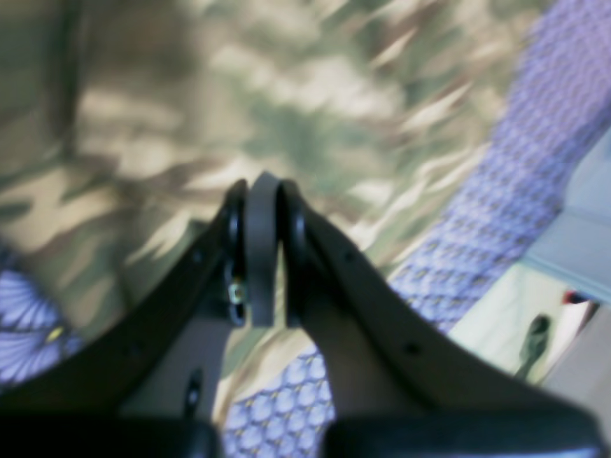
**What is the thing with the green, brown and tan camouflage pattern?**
It is a piece of camouflage fabric.

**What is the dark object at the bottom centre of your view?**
It is the pair of dark fingers of your own gripper.

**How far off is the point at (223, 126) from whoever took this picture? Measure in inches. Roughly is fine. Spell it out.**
Six inches

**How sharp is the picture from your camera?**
Blurry and soft

